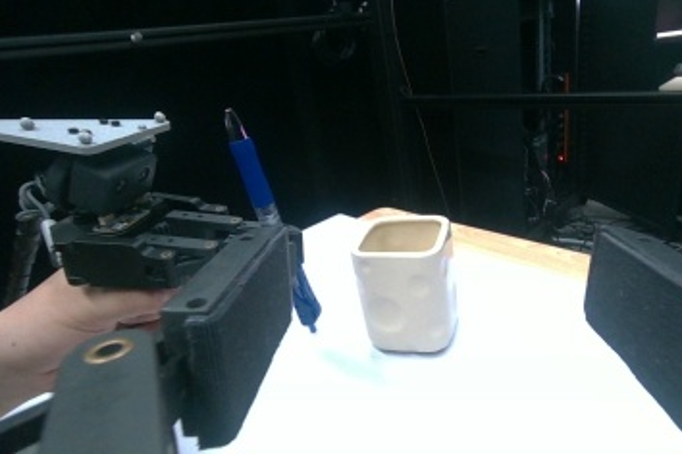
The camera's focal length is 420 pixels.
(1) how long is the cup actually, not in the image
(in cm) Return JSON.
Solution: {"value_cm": 12.9}
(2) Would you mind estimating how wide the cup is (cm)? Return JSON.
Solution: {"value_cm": 8.1}
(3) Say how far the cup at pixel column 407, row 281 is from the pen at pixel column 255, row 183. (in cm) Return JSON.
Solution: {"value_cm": 16.4}
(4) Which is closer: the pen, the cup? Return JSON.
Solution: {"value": "pen"}
